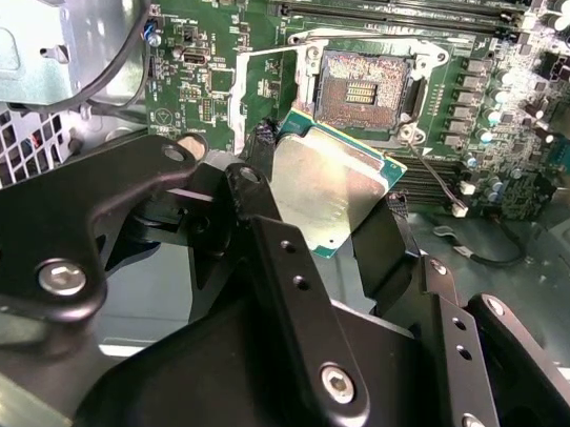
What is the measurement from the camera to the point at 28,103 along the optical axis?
0.645 ft

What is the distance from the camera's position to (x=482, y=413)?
0.234 ft

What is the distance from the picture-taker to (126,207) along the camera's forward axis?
9.1 cm

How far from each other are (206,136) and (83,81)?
9.1cm

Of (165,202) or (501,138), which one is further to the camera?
(501,138)

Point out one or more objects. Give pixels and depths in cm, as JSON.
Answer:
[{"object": "green circuit board", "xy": [202, 18], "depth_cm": 25.1}]

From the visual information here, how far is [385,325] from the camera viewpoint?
91mm

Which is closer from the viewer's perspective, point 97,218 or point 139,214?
point 97,218

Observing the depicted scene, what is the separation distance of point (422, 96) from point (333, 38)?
0.07 metres

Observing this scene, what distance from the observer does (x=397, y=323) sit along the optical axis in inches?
4.17

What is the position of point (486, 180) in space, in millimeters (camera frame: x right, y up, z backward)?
(153, 25, -311)

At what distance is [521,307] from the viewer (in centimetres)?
25.3

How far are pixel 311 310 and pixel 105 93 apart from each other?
27.1 cm

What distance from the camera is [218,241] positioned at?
112mm

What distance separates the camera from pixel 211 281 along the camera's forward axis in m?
0.10

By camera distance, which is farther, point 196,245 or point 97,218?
point 196,245

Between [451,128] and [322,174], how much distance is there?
0.18 metres

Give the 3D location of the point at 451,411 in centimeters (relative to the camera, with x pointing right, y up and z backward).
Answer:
(2.8, -3.3, -6.9)
